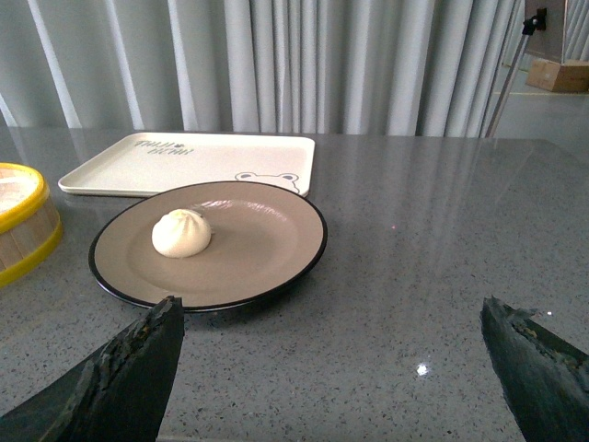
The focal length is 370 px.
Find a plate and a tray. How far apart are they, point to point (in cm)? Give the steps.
Plate: at (269, 239), depth ≈ 39.1 cm
Tray: at (148, 163), depth ≈ 63.2 cm
Offset in the image plane ≈ 25.7 cm
Depth offset = 63.2 - 39.1 = 24.1 cm
Straight-line distance = sqrt(offset in the image plane^2 + depth offset^2) = sqrt(25.7^2 + 24.1^2) = 35.2 cm
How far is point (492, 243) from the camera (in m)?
0.42
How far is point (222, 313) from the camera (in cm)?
32.9
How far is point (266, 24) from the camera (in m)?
0.68
